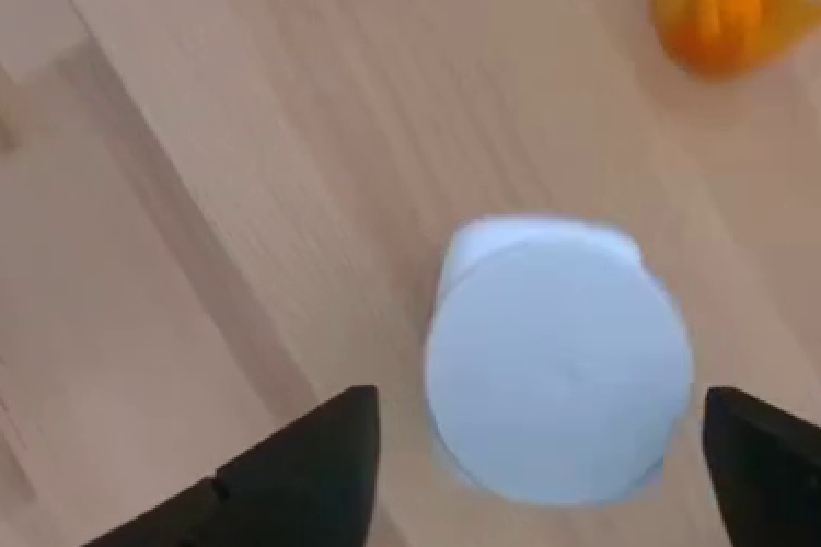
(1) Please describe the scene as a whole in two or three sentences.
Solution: The camera looks down on a light wooden surface, where a whitish container with a round, flat top stands between two dark gripper fingers. A shiny, orange object is partly visible at the upper right edge. The image is somewhat blurred.
(2) Using the camera on the wrist, should the hand be nudged up or down to point right at the white-capped bottle at [554, 357]?
Solution: Needs to go up.
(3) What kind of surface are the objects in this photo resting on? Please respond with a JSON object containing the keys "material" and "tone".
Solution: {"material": "wood", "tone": "light"}
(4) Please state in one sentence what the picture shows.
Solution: The picture shows a pale container with a round white top, seen from above between two black gripper fingers on a light wooden surface, with part of an orange object in the upper right corner.
